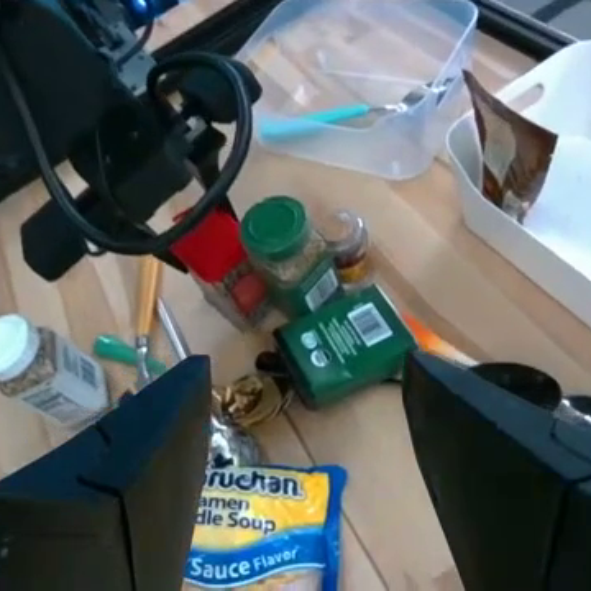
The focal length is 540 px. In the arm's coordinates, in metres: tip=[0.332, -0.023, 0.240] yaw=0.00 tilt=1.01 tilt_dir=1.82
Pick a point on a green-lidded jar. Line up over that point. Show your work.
Green-lidded jar: pixel (288, 248)
Going straight down, the gripper lands at: (448, 560)
Offset right in the picture: about -0.055 m
Offset up in the picture: about 0.160 m
Picture right, in the arm's axes = (cos(yaw), sin(yaw)) = (cos(0.00), sin(0.00)) = (1.000, 0.000)
Picture up, in the arm's axes = (-sin(yaw), cos(yaw)) = (0.000, 1.000)
Move = offset right * picture right + offset up * picture up = -0.055 * (1.000, 0.000) + 0.160 * (0.000, 1.000) = (-0.055, 0.160) m
Goal = tip + move = (0.332, -0.023) + (-0.055, 0.160) = (0.277, 0.137) m
Distance to move = sqrt((-0.055)^2 + 0.160^2) = 0.169 m
Lined up to begin with (within 0.02 m)? 0.169 >= 0.02, so no
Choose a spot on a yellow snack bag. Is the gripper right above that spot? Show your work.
Yellow snack bag: pixel (265, 544)
Going straight down, the gripper lands at: (448, 560)
Offset right in the picture: about -0.093 m
Offset up in the picture: about 0.007 m
Picture right, in the arm's axes = (cos(yaw), sin(yaw)) = (cos(0.00), sin(0.00)) = (1.000, 0.000)
Picture up, in the arm's axes = (-sin(yaw), cos(yaw)) = (0.000, 1.000)
Move = offset right * picture right + offset up * picture up = -0.093 * (1.000, 0.000) + 0.007 * (0.000, 1.000) = (-0.093, 0.007) m
Goal = tip + move = (0.332, -0.023) + (-0.093, 0.007) = (0.239, -0.016) m
Distance to move = sqrt((-0.093)^2 + 0.007^2) = 0.093 m
Lined up (within 0.02 m)? 0.093 >= 0.02, so no
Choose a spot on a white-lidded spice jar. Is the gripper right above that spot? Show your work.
White-lidded spice jar: pixel (46, 375)
Going straight down, the gripper lands at: (448, 560)
Offset right in the picture: about -0.236 m
Offset up in the picture: about 0.114 m
Picture right, in the arm's axes = (cos(yaw), sin(yaw)) = (cos(0.00), sin(0.00)) = (1.000, 0.000)
Picture up, in the arm's axes = (-sin(yaw), cos(yaw)) = (0.000, 1.000)
Move = offset right * picture right + offset up * picture up = -0.236 * (1.000, 0.000) + 0.114 * (0.000, 1.000) = (-0.236, 0.114) m
Goal = tip + move = (0.332, -0.023) + (-0.236, 0.114) = (0.096, 0.091) m
Distance to move = sqrt((-0.236)^2 + 0.114^2) = 0.262 m
Lined up (within 0.02 m)? 0.262 >= 0.02, so no
